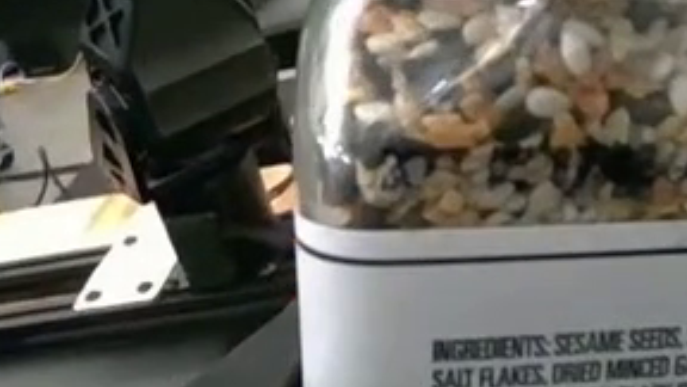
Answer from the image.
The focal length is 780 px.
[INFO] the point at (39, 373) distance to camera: 418 mm
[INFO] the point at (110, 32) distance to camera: 339 mm
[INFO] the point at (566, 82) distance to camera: 54 mm
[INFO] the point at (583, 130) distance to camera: 54 mm
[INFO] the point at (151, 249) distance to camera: 458 mm
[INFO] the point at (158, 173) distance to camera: 387 mm
